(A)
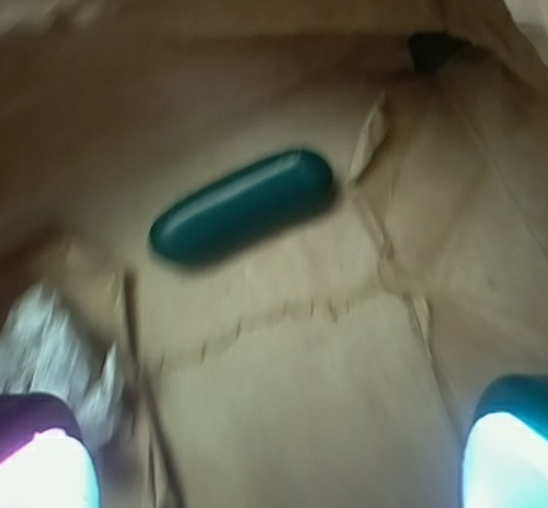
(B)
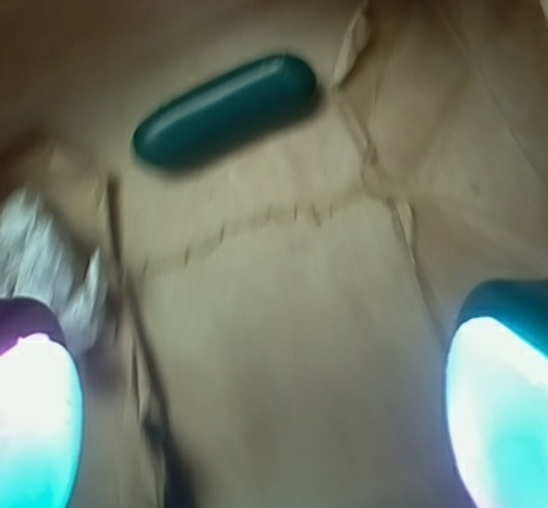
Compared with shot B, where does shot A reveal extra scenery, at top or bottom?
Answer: top
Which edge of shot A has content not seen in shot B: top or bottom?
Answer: top
